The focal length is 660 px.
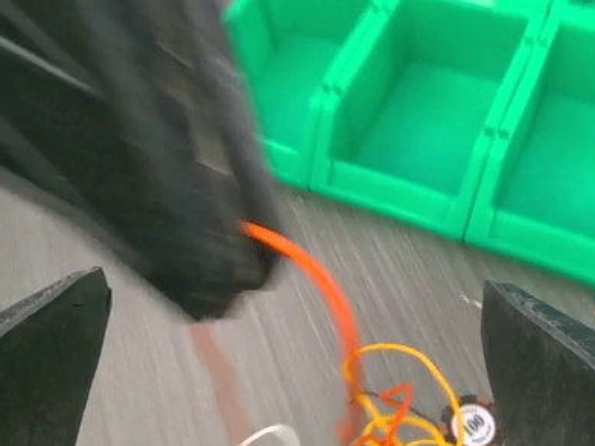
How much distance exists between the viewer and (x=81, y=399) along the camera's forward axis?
0.136 m

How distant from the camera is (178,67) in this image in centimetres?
8.8

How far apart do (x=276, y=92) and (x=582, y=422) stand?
1.704 ft

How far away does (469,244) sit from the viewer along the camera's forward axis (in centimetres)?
48.1

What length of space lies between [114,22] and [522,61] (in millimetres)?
431

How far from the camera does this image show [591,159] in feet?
1.634

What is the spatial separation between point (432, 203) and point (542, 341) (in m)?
0.352

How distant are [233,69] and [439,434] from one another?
14.41 inches

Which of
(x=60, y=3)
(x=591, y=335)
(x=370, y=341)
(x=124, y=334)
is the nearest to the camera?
(x=60, y=3)

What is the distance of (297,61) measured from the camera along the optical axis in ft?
1.989

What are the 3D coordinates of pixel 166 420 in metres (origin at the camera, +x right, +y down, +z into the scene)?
(-0.089, 0.136, 0.452)

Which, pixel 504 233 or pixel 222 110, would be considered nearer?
pixel 222 110

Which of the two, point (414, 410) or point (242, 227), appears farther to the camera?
point (414, 410)

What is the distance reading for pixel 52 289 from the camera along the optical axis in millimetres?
133

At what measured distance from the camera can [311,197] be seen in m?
0.528

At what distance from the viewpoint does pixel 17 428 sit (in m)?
0.105

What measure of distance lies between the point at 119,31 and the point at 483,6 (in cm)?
46.7

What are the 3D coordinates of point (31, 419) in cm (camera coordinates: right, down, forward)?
(-4.4, 3.3, 11.0)

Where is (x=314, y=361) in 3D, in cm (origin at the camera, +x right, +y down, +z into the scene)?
(1.2, 9.6, 45.5)

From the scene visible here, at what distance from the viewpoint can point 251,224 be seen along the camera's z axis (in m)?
0.100

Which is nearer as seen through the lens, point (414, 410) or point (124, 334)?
point (414, 410)

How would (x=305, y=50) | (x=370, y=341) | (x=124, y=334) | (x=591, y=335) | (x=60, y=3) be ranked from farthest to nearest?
(x=305, y=50), (x=124, y=334), (x=370, y=341), (x=591, y=335), (x=60, y=3)

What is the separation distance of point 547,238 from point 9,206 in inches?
17.43
